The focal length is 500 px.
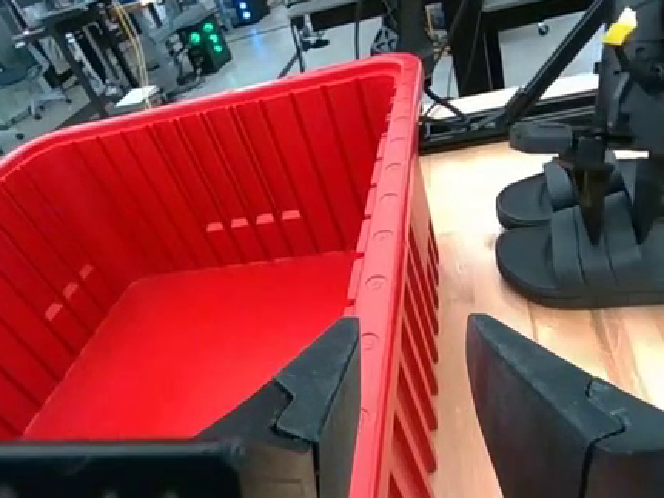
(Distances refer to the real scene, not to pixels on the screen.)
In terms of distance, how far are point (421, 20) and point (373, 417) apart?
58.1 centimetres

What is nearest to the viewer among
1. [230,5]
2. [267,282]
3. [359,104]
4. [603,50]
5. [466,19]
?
[603,50]

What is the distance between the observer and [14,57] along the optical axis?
499.2cm

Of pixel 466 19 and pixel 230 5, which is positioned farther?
pixel 230 5

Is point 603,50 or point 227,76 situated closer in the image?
point 603,50

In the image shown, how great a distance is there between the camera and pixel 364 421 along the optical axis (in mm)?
160

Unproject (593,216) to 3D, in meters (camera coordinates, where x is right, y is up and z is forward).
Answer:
(0.211, 0.026, 0.386)

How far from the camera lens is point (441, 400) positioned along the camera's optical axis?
378 mm

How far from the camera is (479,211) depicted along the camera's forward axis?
1.819 ft

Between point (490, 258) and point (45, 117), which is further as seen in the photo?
point (45, 117)

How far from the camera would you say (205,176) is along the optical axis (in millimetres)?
532

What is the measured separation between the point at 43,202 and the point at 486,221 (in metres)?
0.472

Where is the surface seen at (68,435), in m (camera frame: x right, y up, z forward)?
(-0.238, -0.169, 0.467)

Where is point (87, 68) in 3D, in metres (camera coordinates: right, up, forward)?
(-2.013, 1.490, 4.217)

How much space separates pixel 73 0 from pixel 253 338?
411.1 cm

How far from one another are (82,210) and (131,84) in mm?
4270

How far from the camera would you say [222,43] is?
476.3 centimetres

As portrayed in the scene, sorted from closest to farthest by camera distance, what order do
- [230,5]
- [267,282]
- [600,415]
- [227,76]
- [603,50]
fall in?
[600,415]
[603,50]
[267,282]
[227,76]
[230,5]

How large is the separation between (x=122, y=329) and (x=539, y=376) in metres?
0.567

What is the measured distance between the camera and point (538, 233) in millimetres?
457

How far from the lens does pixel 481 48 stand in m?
1.041

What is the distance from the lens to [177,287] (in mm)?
602

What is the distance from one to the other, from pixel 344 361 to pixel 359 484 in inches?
3.28
